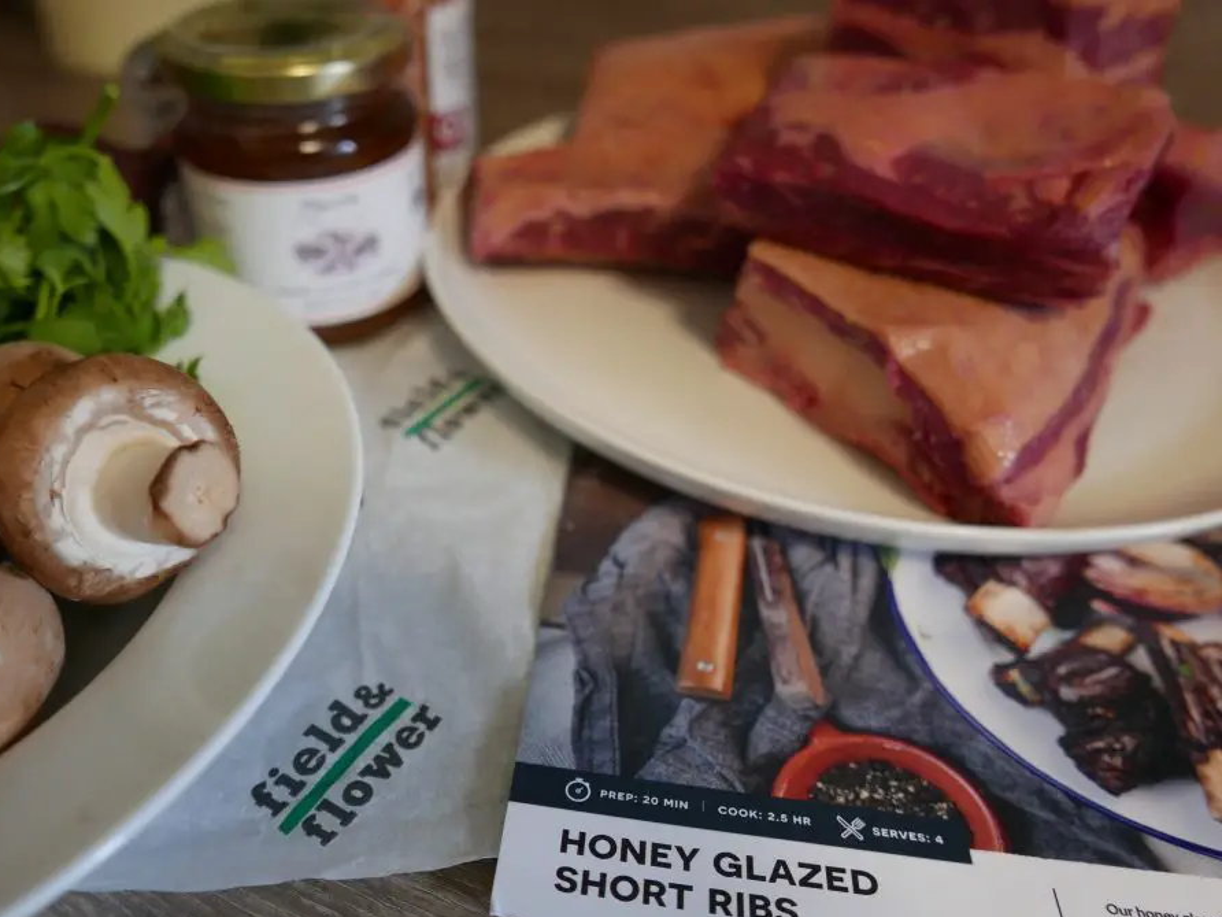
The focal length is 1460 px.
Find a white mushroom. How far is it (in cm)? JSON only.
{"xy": [111, 477], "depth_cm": 28.6}
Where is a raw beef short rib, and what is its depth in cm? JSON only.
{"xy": [950, 170], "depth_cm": 37.6}
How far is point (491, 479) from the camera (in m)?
0.40
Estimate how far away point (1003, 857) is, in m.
0.30
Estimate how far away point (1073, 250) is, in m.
0.37
